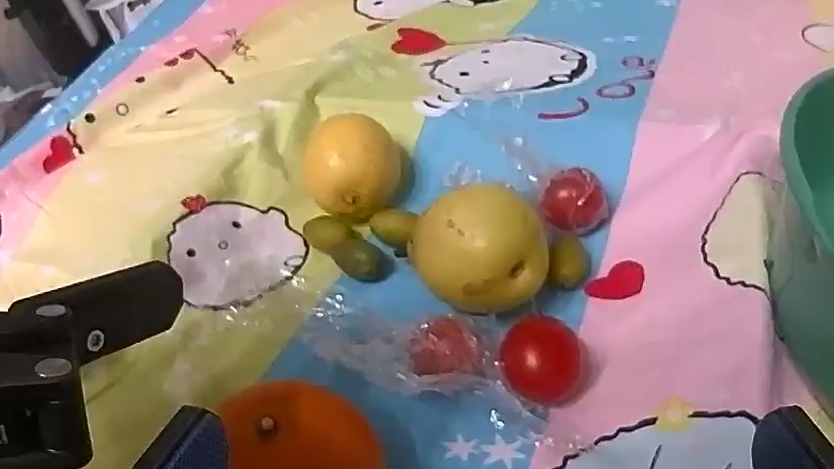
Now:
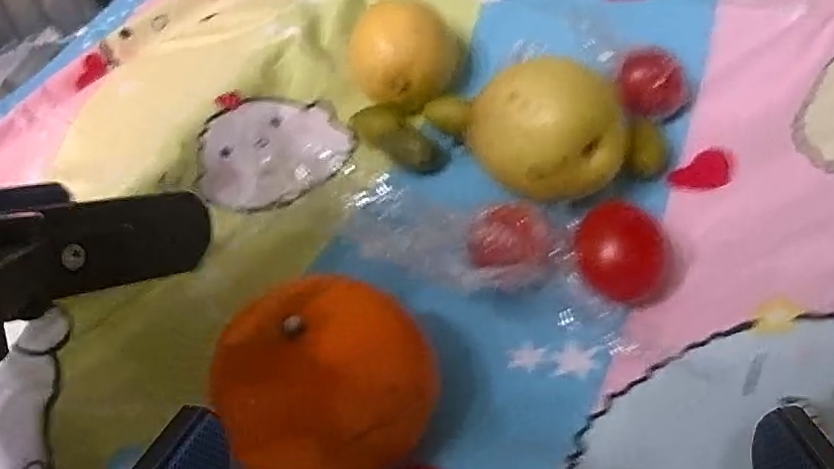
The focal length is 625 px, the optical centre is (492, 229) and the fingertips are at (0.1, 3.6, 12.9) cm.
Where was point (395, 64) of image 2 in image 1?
[345, 179]
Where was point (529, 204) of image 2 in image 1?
[464, 316]
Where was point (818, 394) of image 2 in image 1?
out of view
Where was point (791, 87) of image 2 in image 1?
[700, 204]
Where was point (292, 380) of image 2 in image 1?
out of view
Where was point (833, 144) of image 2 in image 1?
[731, 260]
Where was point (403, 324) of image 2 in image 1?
[356, 422]
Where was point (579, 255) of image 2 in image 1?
[505, 364]
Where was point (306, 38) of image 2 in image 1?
[264, 144]
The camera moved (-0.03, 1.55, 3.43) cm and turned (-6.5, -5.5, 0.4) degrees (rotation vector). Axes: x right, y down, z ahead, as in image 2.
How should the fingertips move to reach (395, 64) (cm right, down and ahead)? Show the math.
In image 1: (345, 179)
Lens distortion: too large to triangulate
Depth by eye ≈ 27.5 cm
Right of the camera ≈ -4.4 cm
Down from the camera ≈ -7.5 cm
From the fingertips = (right, down, depth) − fingertips = (-4.4, -7.5, 27.5) − (0.1, 3.6, 12.9) = (-4.5, -11.1, 14.6) cm
Would the fingertips close on that exact spot? no
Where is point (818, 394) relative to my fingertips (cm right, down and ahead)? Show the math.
In image 1: out of view, so can't triangulate
Depth by eye ≈ 14.3 cm
Right of the camera ≈ 8.5 cm
Down from the camera ≈ 4.3 cm
From the fingertips = (right, down, depth) − fingertips = (8.5, 4.3, 14.3) − (0.1, 3.6, 12.9) = (8.4, 0.7, 1.4) cm
Would the fingertips close on that exact spot? no
